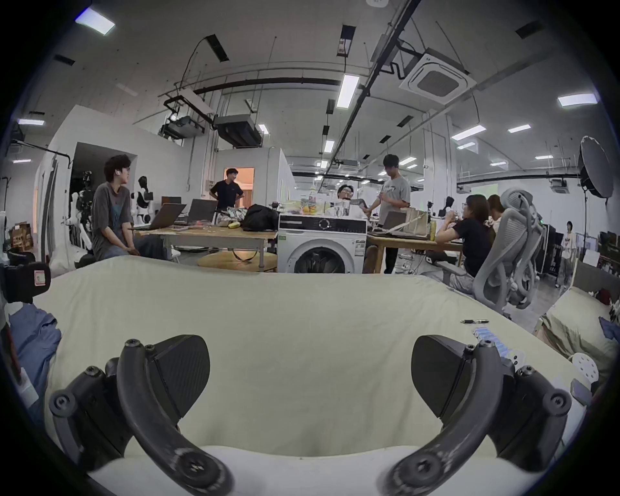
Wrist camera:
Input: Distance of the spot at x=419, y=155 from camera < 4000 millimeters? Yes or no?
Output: No
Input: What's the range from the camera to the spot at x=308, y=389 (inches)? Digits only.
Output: 9.7
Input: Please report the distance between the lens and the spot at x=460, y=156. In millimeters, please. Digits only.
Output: 4966
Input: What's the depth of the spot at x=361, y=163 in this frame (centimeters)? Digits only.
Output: 799.7
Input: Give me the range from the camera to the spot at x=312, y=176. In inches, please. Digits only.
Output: 295.8
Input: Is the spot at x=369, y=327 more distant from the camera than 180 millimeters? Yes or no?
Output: Yes
